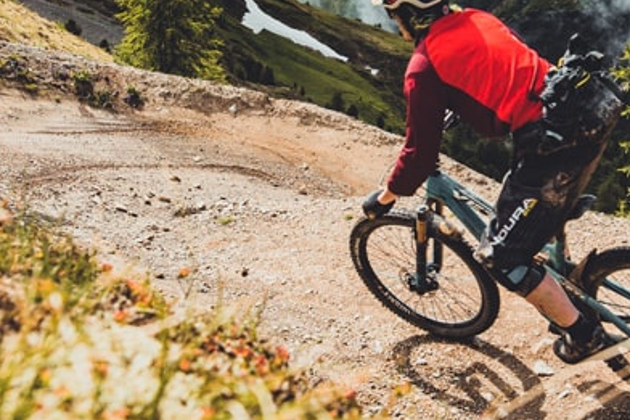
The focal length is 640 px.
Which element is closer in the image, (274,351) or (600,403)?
(274,351)

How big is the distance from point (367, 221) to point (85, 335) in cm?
419

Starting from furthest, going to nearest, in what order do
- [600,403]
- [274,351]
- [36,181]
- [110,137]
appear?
[110,137] → [36,181] → [600,403] → [274,351]

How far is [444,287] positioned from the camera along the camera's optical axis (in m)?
6.83

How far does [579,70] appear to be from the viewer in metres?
4.67

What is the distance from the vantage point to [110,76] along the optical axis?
64.9 feet

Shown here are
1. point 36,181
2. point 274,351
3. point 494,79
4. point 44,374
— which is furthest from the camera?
point 36,181

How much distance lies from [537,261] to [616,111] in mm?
1516

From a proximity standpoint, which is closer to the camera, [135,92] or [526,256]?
[526,256]

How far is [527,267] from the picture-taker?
208 inches

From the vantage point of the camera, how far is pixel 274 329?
7.36 meters

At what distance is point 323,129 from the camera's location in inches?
782

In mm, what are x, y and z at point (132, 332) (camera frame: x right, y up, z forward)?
(-866, -596, 3366)

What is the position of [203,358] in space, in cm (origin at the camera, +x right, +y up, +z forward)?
(-53, -73, 333)

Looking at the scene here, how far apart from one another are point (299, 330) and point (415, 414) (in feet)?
5.95

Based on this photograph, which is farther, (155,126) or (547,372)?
(155,126)

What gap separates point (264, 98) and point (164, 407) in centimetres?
1869

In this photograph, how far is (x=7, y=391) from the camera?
246 cm

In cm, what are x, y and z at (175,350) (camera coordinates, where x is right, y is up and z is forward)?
(-63, -66, 322)

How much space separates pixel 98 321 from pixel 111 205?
803 cm

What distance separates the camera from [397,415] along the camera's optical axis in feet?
19.5

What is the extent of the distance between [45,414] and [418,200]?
10.3 m

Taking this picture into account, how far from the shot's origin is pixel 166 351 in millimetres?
3015
